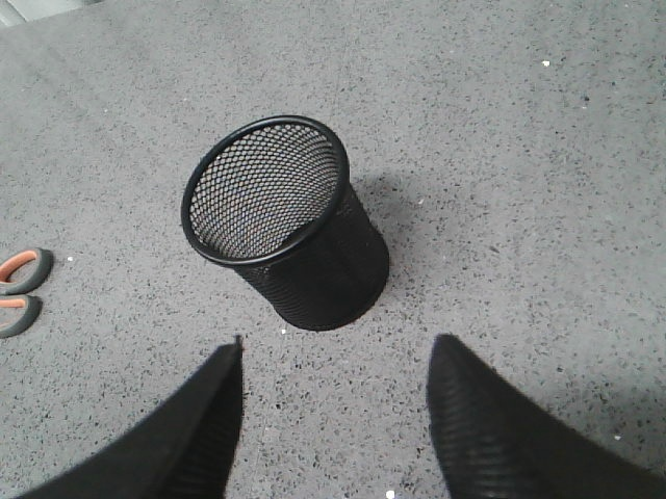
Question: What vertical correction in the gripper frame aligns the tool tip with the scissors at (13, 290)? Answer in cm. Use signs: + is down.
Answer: 11.4

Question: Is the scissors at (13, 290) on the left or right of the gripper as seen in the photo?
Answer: left

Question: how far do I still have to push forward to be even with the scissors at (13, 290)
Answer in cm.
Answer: 28.0

